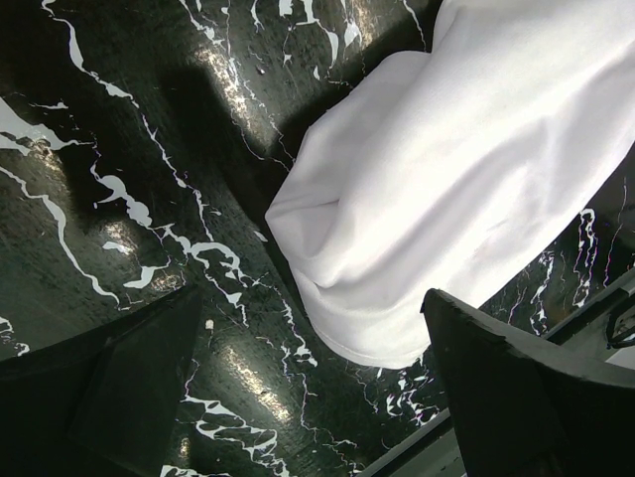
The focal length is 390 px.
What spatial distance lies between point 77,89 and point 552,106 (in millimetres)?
238

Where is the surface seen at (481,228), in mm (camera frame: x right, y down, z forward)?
(95, -8, 226)

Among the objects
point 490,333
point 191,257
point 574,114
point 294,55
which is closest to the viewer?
point 490,333

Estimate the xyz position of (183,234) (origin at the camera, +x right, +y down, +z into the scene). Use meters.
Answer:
(-0.066, -0.004, 0.187)

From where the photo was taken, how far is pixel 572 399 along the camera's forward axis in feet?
0.207

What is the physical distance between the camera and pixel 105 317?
189 millimetres

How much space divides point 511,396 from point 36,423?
0.091m

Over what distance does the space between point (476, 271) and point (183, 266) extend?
6.97 inches

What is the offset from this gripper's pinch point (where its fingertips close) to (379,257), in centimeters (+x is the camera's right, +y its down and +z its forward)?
(3.5, -1.1, 6.3)

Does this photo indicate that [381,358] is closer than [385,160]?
No

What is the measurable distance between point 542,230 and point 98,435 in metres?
0.251

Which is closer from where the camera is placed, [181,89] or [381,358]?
[181,89]

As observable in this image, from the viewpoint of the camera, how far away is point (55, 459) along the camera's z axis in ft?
0.228

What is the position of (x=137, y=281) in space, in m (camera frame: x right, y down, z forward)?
(-0.089, 0.019, 0.188)

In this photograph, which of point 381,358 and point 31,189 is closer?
point 31,189

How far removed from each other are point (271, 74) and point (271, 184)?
5.2 centimetres

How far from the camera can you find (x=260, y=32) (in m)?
0.162

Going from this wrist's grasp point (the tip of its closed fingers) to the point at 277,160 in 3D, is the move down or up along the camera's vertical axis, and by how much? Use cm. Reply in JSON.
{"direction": "up", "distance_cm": 6.0}

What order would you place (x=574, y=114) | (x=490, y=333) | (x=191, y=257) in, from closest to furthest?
(x=490, y=333), (x=191, y=257), (x=574, y=114)

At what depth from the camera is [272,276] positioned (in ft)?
0.729

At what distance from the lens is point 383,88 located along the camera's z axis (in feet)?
0.629

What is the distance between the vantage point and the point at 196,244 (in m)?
0.193

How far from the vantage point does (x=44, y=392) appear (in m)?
0.064

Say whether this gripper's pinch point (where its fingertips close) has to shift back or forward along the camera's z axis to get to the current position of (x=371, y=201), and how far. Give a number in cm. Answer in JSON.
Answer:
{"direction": "forward", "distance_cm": 2.3}

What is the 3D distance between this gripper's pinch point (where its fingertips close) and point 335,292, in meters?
0.057

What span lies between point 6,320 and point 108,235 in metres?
0.059

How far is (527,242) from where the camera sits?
24.5 cm
